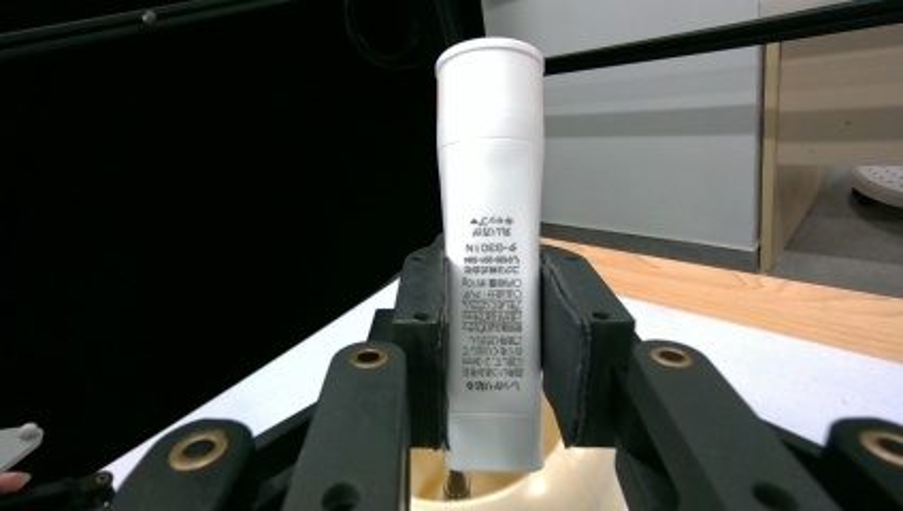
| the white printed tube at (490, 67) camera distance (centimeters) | 8.9 |
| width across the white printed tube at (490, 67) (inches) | 0.7 |
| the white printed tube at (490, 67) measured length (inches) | 3.3 |
